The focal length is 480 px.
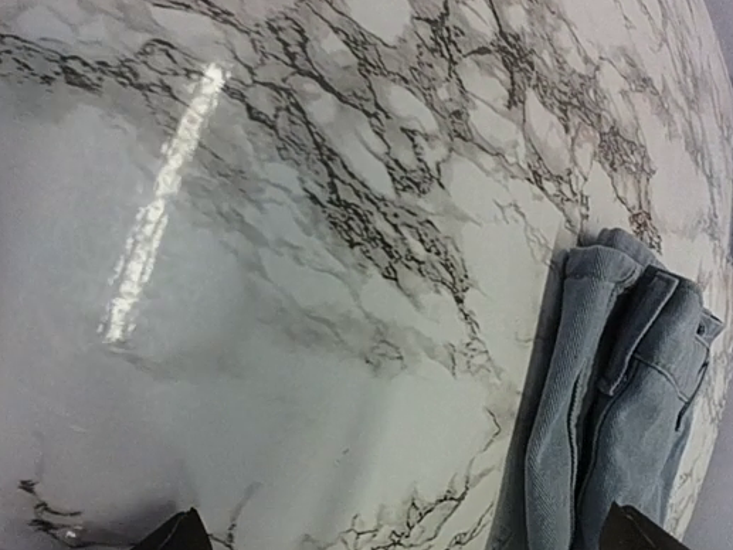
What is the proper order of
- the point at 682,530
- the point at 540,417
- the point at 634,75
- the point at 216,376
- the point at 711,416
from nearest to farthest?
the point at 216,376 < the point at 540,417 < the point at 634,75 < the point at 711,416 < the point at 682,530

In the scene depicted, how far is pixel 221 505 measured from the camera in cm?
10.6

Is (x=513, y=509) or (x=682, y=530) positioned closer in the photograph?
(x=513, y=509)

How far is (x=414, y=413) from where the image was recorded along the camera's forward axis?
0.144m

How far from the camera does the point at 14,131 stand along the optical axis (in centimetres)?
7.2

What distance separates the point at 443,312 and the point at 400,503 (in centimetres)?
6.5

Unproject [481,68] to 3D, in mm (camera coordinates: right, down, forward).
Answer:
(37, -69, 147)

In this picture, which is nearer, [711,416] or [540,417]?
[540,417]

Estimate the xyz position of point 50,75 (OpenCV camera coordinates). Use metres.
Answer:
(-0.062, -0.039, 0.074)

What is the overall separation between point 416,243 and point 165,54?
0.084 m

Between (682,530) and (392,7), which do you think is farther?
(682,530)

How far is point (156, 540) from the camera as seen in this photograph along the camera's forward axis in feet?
0.252

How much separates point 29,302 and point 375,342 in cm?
8.8

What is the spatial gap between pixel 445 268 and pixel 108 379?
0.100 meters

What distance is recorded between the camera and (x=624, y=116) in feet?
0.729

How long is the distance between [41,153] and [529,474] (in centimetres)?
19.6

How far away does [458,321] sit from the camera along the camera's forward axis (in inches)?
5.97

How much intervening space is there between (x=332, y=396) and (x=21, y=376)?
7.7 centimetres

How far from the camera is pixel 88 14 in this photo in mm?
76

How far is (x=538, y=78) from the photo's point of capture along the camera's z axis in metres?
0.168

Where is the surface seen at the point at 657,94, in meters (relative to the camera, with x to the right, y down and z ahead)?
(0.186, -0.120, 0.255)

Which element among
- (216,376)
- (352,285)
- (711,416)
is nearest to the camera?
(216,376)

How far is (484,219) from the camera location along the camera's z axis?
15.4cm
